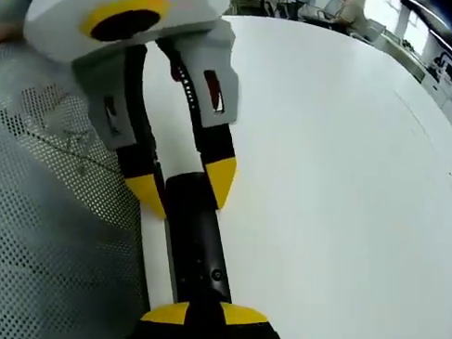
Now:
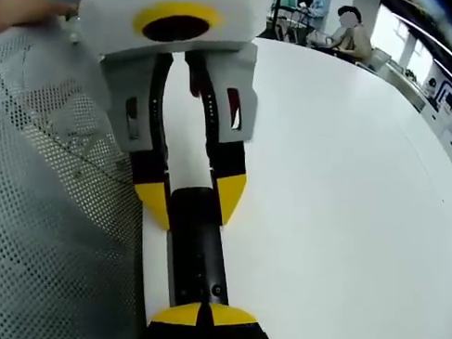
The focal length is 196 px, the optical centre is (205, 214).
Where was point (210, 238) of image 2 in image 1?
[206, 222]
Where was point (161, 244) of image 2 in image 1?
[160, 232]
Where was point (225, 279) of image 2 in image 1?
[224, 263]
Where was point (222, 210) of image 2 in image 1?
[215, 194]
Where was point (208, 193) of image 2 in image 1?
[201, 178]
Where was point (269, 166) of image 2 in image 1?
[264, 146]
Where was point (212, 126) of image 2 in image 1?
[194, 112]
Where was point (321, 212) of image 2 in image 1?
[320, 189]
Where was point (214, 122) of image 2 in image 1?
[195, 107]
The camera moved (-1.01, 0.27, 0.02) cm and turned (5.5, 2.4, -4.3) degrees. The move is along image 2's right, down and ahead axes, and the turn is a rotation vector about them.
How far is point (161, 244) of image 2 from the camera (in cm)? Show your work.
Same point in image 1: (160, 232)
Lens distortion: small
Without the rotation = (160, 232) rotated by (-5.5, -2.4, 4.3) degrees = (149, 248)
Shift in x = 149 − 161 = -12 px
Pixels from centre = 149 − 205 = -56 px
Depth = (focal length × move right − pixels from centre × move ahead) ÷ shift = (196 × (-1.01) − (-56) × 0.02) ÷ (-12) = (-197.96 − (-1.12)) ÷ (-12) = -196.84 ÷ (-12) = 16.4 cm
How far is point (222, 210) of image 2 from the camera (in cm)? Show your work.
Same point in image 1: (215, 194)
Lens distortion: small
Without the rotation = (215, 194) rotated by (-5.5, -2.4, 4.3) degrees = (208, 213)
Shift in x = 208 − 222 = -14 px
Pixels from centre = 208 − 205 = 3 px
Depth = (focal length × move right − pixels from centre × move ahead) ÷ shift = (196 × (-1.01) − 3 × 0.02) ÷ (-14) = (-197.96 − 0.06) ÷ (-14) = -198.02 ÷ (-14) = 14.1 cm
